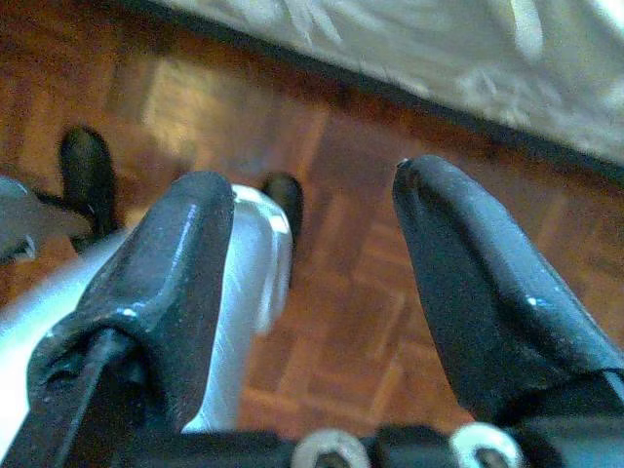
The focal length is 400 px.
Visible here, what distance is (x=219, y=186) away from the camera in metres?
0.084

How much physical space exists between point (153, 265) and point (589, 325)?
0.214ft

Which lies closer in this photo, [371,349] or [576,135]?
[576,135]

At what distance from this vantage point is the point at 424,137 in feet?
2.051

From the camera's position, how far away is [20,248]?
397 millimetres

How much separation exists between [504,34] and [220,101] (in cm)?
43.4

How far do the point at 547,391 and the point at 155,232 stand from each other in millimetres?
66

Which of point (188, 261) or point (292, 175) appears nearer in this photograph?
point (188, 261)

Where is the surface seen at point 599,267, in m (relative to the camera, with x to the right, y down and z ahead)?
(0.519, 0.063, 0.692)

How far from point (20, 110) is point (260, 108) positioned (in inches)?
14.98

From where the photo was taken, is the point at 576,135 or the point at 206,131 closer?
the point at 576,135

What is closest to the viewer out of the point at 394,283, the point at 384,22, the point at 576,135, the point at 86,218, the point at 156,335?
the point at 156,335

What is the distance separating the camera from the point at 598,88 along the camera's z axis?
0.317 meters

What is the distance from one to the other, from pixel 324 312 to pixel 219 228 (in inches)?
25.00

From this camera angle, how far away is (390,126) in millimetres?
621

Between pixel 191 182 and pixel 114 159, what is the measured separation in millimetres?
635

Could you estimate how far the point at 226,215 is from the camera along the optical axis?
0.090m

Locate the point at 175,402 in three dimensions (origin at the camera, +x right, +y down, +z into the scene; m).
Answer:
(-0.022, 0.028, 0.064)

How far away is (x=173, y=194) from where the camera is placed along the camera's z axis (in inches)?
2.94

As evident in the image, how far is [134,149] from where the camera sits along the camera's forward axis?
62.9 centimetres

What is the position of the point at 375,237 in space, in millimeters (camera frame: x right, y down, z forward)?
(112, 9, 669)

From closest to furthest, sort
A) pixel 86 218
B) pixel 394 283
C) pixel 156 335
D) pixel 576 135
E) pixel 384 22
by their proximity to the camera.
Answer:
pixel 156 335 < pixel 384 22 < pixel 576 135 < pixel 86 218 < pixel 394 283

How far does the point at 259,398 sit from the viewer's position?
2.419 ft
